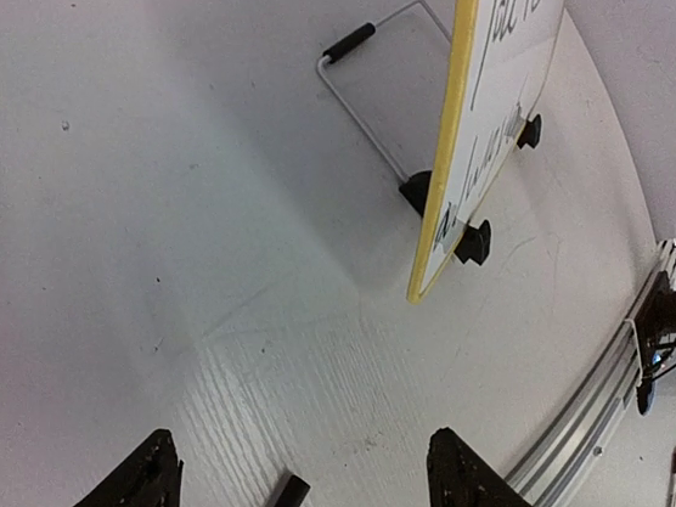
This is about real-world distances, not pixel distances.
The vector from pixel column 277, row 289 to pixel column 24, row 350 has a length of 0.130 m.
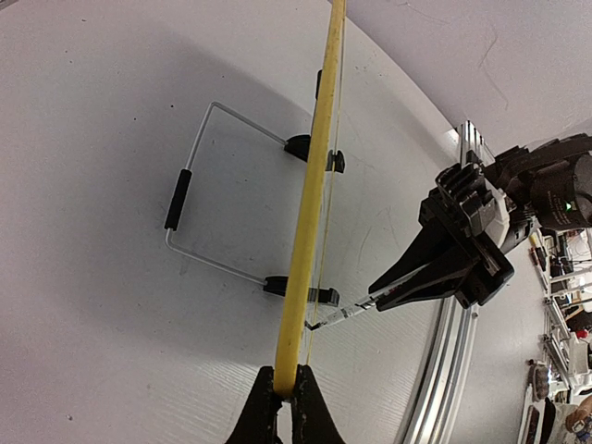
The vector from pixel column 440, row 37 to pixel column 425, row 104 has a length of 0.156 m.
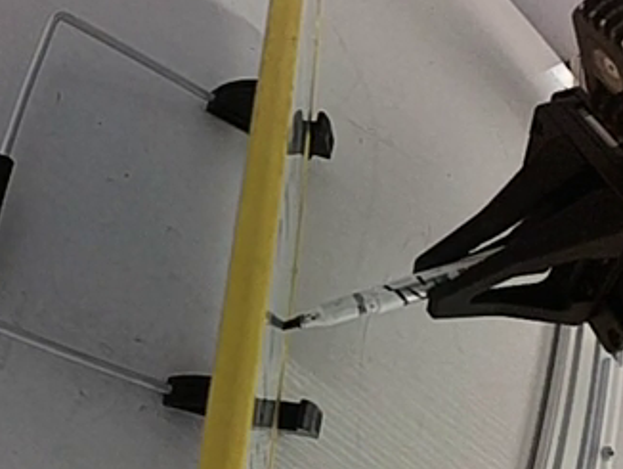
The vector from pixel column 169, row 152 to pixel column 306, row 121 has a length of 0.090 m.
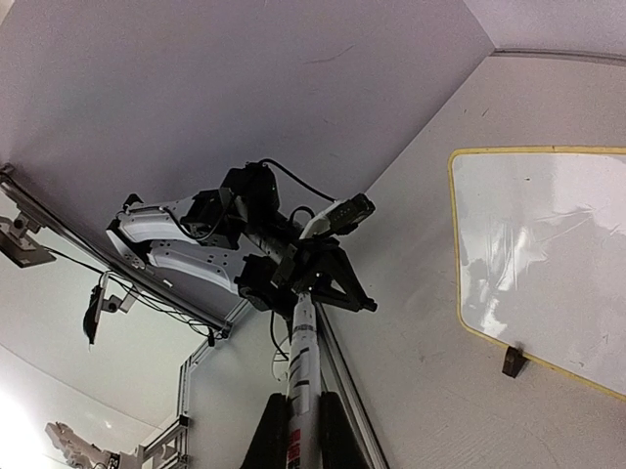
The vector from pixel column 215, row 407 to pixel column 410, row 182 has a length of 0.683 m.
